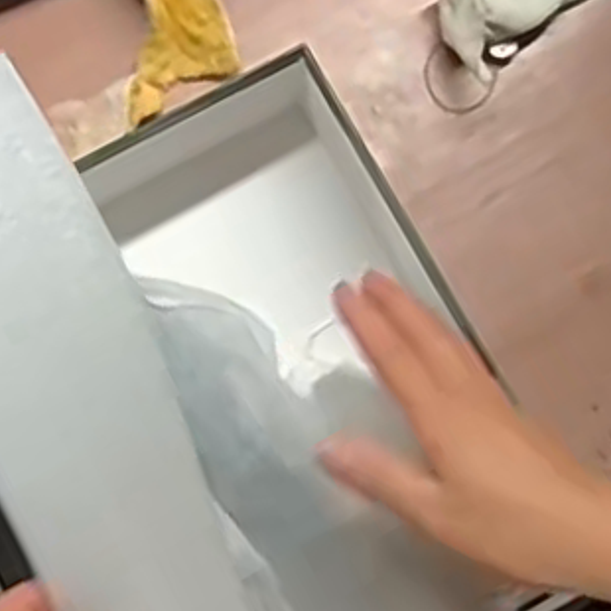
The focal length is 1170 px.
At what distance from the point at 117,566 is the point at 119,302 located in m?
0.095

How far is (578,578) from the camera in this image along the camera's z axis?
458 millimetres

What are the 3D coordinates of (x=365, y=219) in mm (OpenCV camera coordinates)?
(33, -48, 648)

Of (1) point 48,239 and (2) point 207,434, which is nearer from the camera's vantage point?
(1) point 48,239

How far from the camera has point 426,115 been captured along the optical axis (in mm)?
670

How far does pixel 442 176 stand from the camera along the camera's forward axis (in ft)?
2.175

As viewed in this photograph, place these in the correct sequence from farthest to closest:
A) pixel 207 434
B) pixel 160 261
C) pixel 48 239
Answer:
1. pixel 160 261
2. pixel 207 434
3. pixel 48 239

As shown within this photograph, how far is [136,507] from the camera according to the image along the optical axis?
431 millimetres

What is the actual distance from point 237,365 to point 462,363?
118 mm

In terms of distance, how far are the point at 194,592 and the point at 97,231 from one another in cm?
14.2

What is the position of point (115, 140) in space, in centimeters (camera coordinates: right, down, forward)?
(-10.6, -9.1, 63.8)

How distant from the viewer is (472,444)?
1.564 ft

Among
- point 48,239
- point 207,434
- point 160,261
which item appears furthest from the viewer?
point 160,261

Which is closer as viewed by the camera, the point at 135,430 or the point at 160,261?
the point at 135,430

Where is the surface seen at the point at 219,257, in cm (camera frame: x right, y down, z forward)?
(-4.7, -2.7, 63.6)

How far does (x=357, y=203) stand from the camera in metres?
0.648

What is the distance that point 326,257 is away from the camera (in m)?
0.643

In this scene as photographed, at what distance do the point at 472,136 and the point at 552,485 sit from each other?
0.863ft

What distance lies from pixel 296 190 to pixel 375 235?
0.050 metres

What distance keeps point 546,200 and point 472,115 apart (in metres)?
0.064

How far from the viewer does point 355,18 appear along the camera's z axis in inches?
26.75

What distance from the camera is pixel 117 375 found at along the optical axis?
433mm
